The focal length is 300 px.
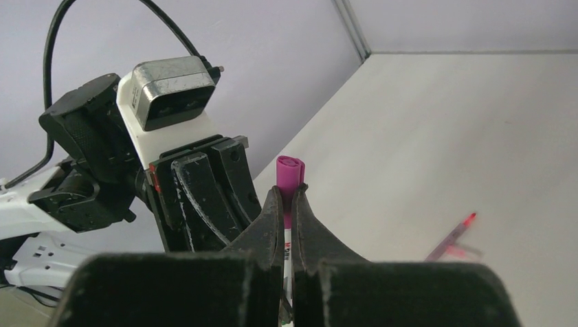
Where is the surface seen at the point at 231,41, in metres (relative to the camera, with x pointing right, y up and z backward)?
(-0.140, 0.296, -0.719)

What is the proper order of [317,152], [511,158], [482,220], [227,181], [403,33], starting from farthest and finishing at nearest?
[403,33] > [317,152] > [511,158] > [482,220] > [227,181]

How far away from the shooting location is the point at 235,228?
0.650 ft

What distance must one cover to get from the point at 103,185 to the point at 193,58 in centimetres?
16.6

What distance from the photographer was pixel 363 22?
837 mm

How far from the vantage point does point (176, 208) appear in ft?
0.64

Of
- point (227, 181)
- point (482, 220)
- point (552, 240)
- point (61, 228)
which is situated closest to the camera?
point (227, 181)

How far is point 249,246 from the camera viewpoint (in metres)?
0.08

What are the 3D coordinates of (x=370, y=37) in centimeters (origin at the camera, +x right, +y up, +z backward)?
(23.8, 37.0, -86.2)

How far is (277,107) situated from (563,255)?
0.67 metres

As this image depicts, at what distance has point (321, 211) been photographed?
0.59 meters

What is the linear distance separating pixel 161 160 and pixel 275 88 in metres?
0.66

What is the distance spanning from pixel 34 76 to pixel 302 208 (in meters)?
0.68

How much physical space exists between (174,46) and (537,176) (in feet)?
2.33

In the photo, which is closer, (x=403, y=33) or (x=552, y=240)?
(x=552, y=240)

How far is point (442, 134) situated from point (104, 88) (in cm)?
53.3

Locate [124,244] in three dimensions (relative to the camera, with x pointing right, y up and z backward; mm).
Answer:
(-406, -199, -727)

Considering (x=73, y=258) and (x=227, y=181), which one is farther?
(x=73, y=258)

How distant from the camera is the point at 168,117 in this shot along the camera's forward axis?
18.6 cm

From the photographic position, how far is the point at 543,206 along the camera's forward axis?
0.38 metres

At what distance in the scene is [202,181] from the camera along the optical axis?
0.19 m

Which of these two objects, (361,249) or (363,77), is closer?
(361,249)

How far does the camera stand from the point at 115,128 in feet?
0.77
